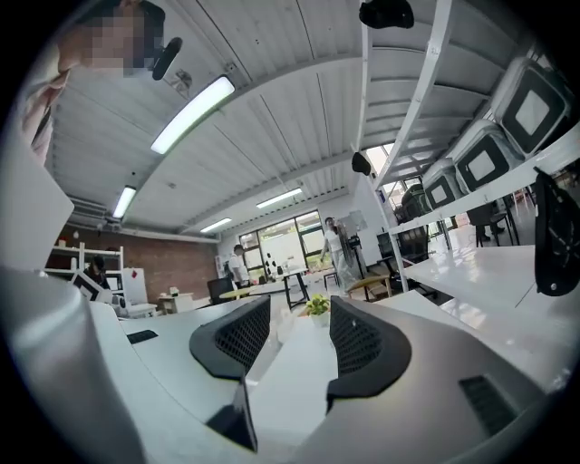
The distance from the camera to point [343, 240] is 2.0 metres.
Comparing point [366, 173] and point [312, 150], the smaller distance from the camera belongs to point [366, 173].
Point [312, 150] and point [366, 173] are 1.7 metres apart.
